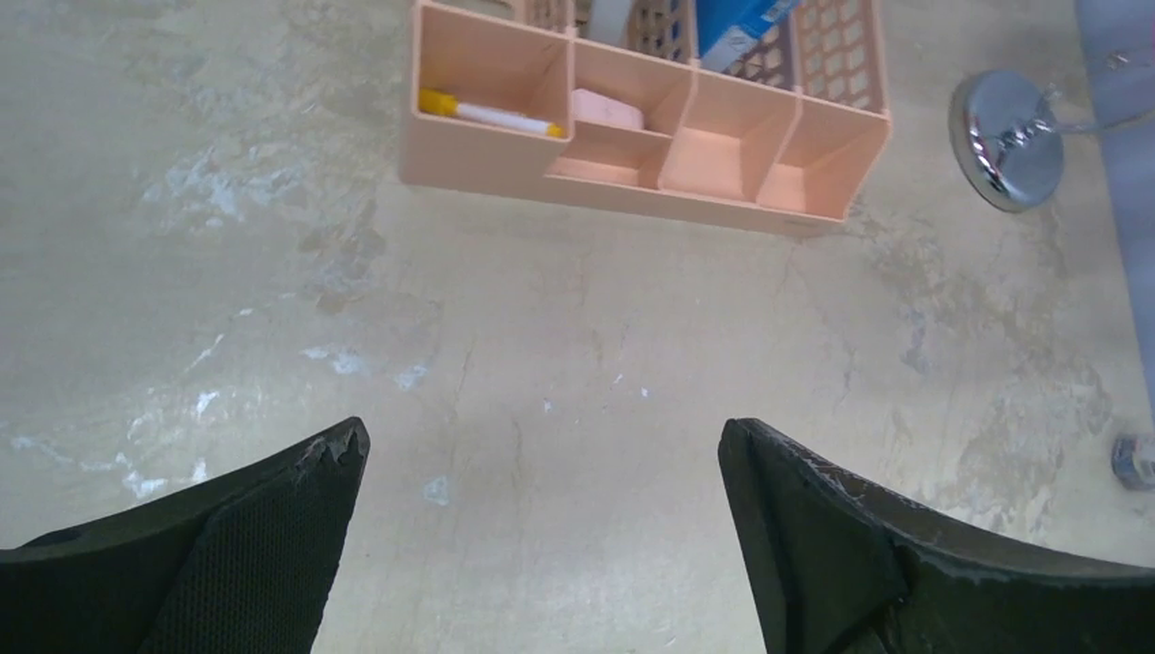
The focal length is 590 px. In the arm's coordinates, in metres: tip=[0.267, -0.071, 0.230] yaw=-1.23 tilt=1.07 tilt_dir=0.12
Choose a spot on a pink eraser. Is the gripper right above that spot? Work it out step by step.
Pink eraser: pixel (606, 109)
Going straight down, the gripper lands at: (435, 441)
Error right in the picture ≈ 0.087 m
Error up in the picture ≈ 0.206 m
Picture right, in the arm's axes = (cos(yaw), sin(yaw)) = (cos(-1.23), sin(-1.23)) = (0.334, -0.942)
Picture up, in the arm's axes = (-sin(yaw), cos(yaw)) = (0.942, 0.334)
Move = error right · picture right + error up · picture up = 0.087 · (0.334, -0.942) + 0.206 · (0.942, 0.334) = (0.223, -0.013) m
Goal = tip + move = (0.267, -0.071) + (0.223, -0.013) = (0.490, -0.084) m
Length of the move = √(0.223² + (-0.013)²) = 0.223 m
Lined up (within 0.02 m)? 0.223 ≥ 0.02, so no
